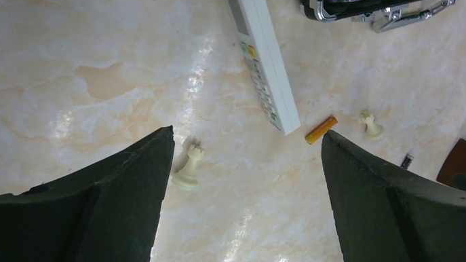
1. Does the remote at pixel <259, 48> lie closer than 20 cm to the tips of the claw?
Yes.
